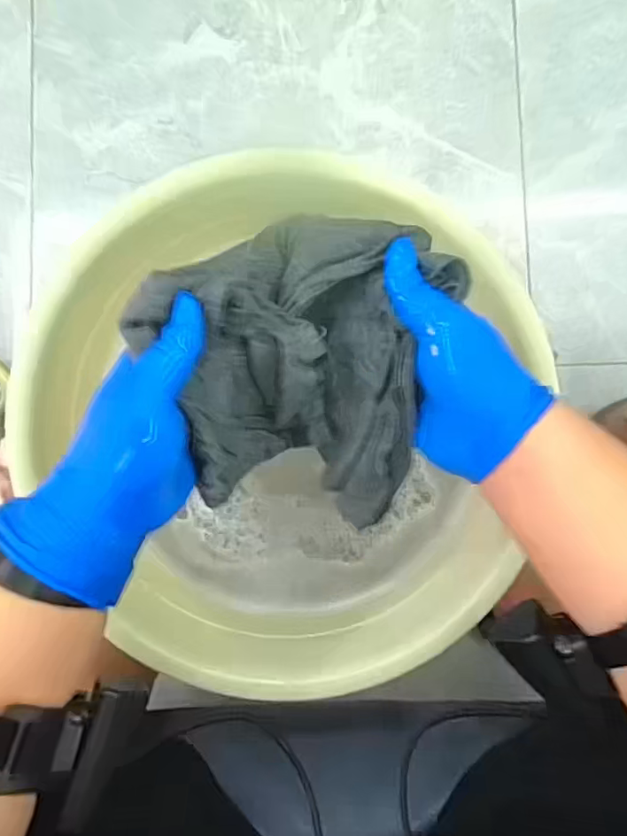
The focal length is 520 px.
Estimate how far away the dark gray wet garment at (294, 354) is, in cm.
33.7
